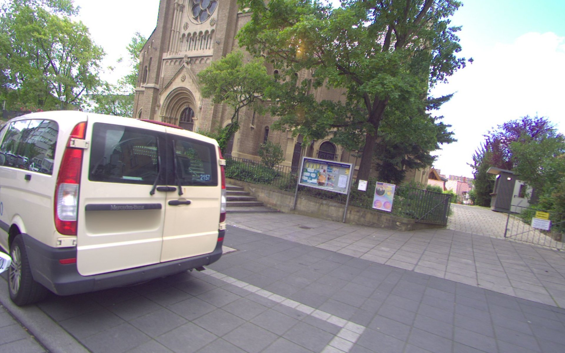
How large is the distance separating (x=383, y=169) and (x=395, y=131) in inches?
394

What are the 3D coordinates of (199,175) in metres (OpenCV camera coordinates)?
(-0.95, -0.10, 3.28)

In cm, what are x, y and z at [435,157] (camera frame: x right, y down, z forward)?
(1064, -184, 2029)

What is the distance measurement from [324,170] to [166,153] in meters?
8.36

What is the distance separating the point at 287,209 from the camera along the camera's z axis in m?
11.6

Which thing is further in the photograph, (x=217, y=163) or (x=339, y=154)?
(x=339, y=154)

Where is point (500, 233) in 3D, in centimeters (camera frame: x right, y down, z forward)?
(778, 170, 1040)

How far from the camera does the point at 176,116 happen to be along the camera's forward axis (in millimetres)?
23144

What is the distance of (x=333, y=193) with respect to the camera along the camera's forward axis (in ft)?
38.1

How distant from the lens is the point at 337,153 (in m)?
27.5

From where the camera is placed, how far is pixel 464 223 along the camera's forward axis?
1163 cm

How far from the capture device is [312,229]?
8545 mm

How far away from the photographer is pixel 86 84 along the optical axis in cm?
3127

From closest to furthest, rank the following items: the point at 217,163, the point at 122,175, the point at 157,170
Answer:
the point at 122,175 < the point at 157,170 < the point at 217,163

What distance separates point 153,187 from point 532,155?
61.8 ft

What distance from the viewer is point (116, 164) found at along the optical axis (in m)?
2.60

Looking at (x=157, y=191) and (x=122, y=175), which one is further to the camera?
(x=157, y=191)

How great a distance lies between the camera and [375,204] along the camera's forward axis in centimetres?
987

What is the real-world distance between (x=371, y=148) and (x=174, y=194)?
35.5 ft

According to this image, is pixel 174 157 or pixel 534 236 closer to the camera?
pixel 174 157

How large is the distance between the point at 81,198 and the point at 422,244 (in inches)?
309

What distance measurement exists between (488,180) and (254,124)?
116ft

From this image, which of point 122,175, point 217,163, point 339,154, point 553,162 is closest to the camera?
point 122,175
